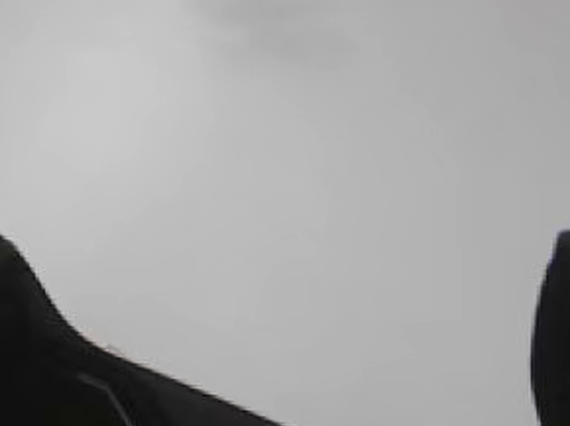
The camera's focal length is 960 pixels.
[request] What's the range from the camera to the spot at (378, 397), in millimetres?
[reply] 338 millimetres
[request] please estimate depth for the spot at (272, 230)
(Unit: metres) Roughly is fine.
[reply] 0.35 metres
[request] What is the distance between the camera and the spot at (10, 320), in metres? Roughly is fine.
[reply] 0.11 metres
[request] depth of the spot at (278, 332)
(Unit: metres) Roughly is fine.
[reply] 0.34 metres
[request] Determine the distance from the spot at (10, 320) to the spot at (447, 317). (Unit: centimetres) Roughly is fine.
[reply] 25 centimetres
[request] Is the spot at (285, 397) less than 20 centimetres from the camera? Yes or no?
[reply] No
